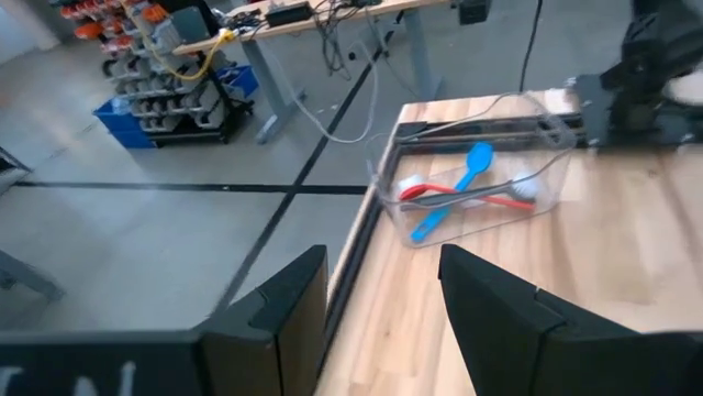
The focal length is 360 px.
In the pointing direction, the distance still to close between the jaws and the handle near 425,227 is 0.385 m.
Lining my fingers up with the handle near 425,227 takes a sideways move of 0.094 m right.
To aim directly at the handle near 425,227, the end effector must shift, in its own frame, down.
